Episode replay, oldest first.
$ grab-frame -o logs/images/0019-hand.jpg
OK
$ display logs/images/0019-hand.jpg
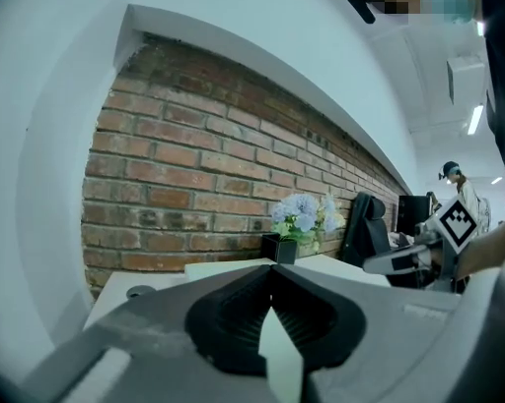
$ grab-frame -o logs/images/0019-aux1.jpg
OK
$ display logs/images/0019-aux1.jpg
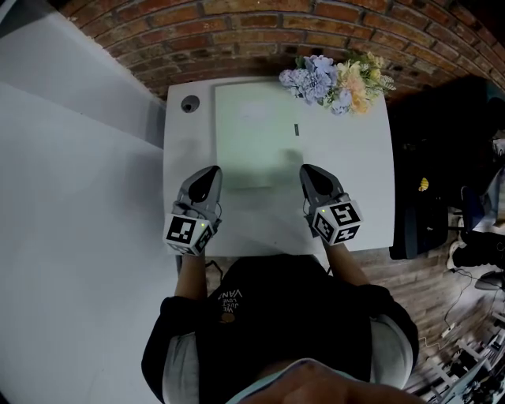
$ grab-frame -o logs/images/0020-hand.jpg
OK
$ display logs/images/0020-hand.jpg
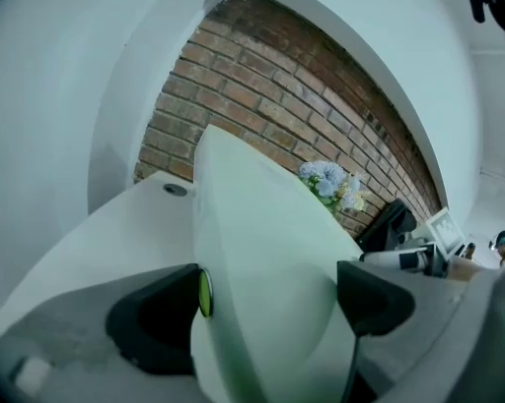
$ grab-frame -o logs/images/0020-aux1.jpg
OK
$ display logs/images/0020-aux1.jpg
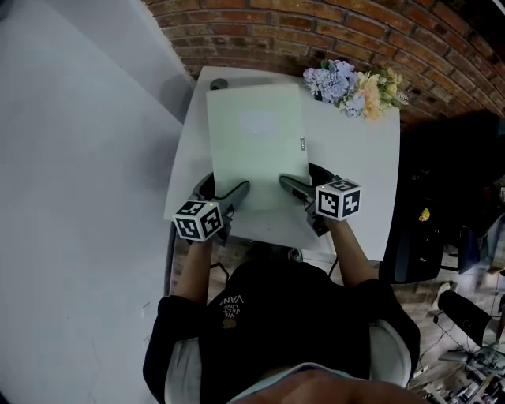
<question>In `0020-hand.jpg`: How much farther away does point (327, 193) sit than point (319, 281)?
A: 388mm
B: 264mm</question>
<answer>B</answer>
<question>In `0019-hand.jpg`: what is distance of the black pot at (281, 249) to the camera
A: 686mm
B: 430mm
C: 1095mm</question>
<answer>B</answer>
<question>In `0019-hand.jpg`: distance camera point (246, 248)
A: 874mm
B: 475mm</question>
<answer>B</answer>
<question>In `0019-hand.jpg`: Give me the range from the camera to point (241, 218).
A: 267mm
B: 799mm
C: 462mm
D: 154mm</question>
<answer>C</answer>
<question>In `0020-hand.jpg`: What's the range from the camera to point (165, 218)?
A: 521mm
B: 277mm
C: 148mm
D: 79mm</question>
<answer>B</answer>
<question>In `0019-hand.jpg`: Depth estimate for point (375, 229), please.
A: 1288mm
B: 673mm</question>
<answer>B</answer>
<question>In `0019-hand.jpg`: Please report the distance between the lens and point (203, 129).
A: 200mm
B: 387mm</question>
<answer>B</answer>
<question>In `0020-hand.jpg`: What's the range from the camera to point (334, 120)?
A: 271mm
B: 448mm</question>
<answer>B</answer>
